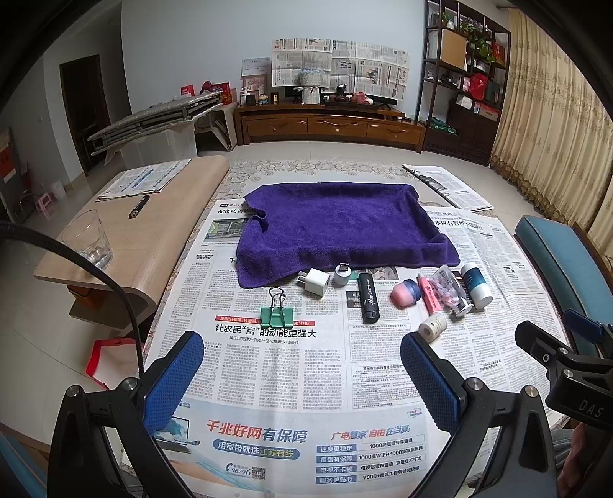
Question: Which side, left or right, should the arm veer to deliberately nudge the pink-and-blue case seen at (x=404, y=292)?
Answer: right

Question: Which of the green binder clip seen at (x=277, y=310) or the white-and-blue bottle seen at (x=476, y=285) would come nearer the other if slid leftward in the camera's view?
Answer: the white-and-blue bottle

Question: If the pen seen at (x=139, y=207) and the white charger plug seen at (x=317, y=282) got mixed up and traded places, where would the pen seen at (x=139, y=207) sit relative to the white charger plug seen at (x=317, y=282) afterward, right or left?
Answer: right

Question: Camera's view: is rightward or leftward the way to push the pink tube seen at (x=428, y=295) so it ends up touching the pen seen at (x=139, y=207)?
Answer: leftward

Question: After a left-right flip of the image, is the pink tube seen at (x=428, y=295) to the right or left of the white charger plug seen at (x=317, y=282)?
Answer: left

